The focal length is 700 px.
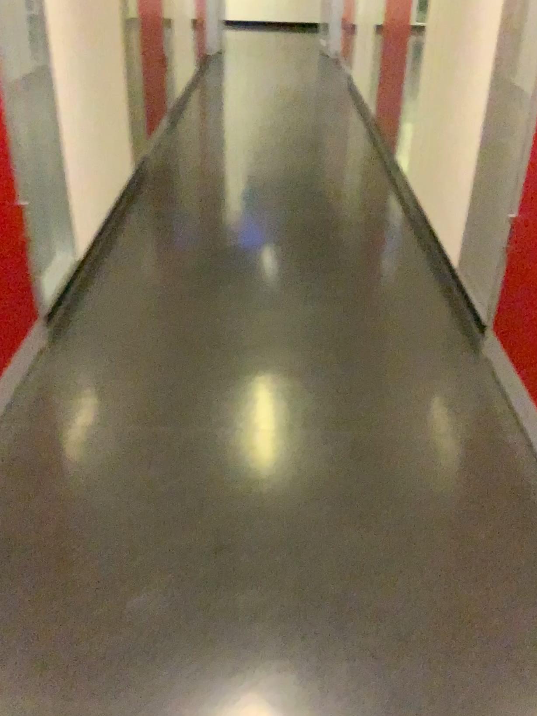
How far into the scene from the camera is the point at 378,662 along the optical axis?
4.42 feet

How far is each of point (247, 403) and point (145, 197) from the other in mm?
2028

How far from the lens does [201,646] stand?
137 centimetres

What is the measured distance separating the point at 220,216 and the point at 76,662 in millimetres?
2576

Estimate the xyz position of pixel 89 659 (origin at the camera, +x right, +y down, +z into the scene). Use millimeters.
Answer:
(-343, 579, 1344)

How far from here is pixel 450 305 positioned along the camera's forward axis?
274 cm

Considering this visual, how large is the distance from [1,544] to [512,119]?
6.21ft

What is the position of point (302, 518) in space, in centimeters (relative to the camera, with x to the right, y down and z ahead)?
(8, 39, 169)

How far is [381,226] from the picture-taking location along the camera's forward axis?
3.48 meters

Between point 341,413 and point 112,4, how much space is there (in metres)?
2.32

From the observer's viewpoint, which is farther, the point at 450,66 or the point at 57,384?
the point at 450,66

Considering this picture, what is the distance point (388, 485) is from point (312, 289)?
4.00 feet

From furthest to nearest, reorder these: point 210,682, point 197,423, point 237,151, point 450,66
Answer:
1. point 237,151
2. point 450,66
3. point 197,423
4. point 210,682

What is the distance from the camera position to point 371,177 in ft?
13.5

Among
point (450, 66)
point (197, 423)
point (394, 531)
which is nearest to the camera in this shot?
point (394, 531)

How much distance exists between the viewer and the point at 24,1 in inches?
92.2

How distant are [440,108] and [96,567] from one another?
2460 mm

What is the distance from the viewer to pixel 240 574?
153 cm

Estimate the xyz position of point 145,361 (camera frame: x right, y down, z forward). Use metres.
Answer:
(-0.41, 0.01, 2.32)

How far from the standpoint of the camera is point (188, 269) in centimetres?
299

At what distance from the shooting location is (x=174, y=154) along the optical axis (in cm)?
453

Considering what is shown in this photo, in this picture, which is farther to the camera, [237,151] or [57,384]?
[237,151]
